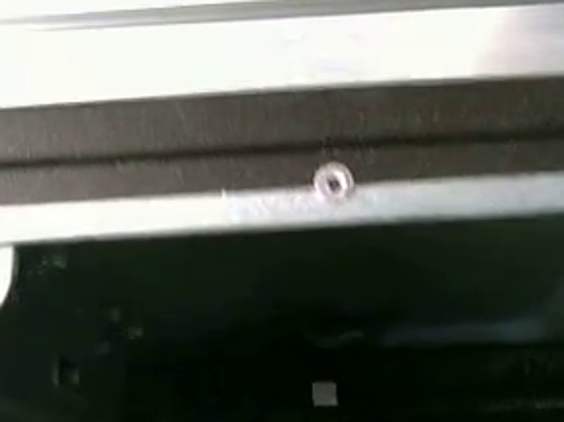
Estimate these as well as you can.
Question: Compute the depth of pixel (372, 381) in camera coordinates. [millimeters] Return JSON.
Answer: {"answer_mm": 237}

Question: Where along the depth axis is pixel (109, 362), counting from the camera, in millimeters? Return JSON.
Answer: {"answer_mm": 186}

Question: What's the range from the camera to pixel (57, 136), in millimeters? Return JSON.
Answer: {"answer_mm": 106}

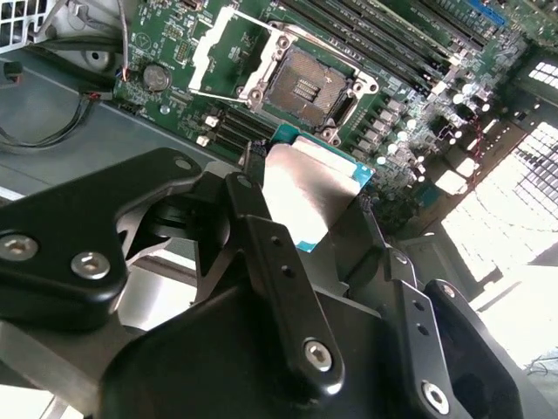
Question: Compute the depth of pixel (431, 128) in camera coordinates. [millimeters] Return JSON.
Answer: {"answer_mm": 304}

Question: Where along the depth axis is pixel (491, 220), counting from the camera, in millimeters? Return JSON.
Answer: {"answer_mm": 268}

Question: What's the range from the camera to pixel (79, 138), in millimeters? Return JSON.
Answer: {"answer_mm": 246}

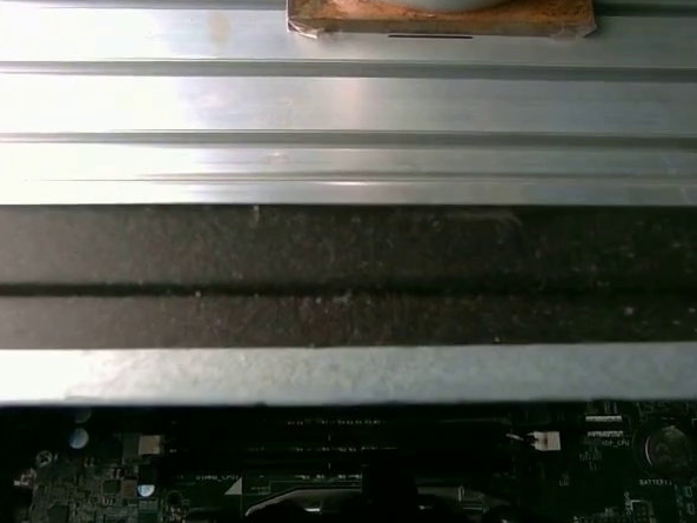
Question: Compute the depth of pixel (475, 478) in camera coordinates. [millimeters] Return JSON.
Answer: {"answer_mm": 179}

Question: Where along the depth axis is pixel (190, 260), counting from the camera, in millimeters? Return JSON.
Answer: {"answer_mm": 42}

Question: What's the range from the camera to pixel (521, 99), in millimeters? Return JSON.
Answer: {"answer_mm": 239}

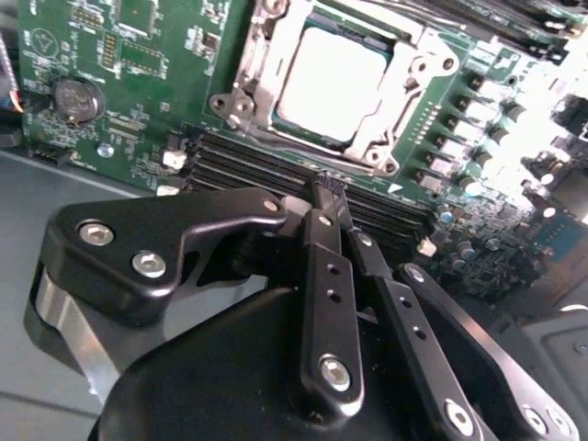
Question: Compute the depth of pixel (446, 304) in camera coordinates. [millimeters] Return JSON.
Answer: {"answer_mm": 109}

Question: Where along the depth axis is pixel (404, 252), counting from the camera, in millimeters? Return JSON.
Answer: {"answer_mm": 218}

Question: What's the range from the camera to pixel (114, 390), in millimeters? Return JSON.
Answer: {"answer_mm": 55}

